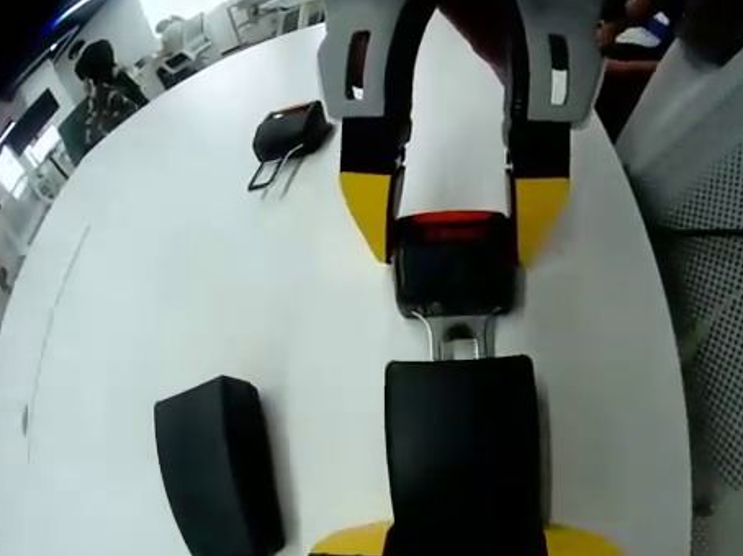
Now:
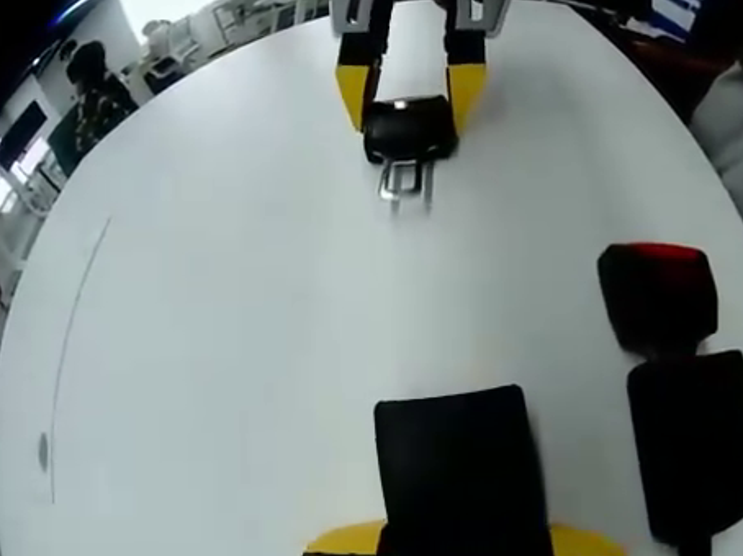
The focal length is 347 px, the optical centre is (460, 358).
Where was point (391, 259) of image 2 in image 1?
[241, 265]
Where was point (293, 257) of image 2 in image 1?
[185, 264]
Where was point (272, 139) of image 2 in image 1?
[202, 160]
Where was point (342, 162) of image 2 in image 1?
[237, 181]
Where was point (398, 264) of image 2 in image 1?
[243, 269]
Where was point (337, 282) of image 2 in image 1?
[204, 284]
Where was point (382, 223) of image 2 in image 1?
[244, 234]
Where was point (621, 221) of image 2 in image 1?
hidden
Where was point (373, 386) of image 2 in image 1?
[207, 368]
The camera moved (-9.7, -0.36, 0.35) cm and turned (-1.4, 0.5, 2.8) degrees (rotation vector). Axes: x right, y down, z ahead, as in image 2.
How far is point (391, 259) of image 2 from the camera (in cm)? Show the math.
In image 1: (241, 265)
Lens distortion: too large to triangulate
Depth by eye ≈ 15.9 cm
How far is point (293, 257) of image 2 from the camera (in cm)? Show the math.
In image 1: (185, 264)
Lens distortion: too large to triangulate
Depth by eye ≈ 16.1 cm
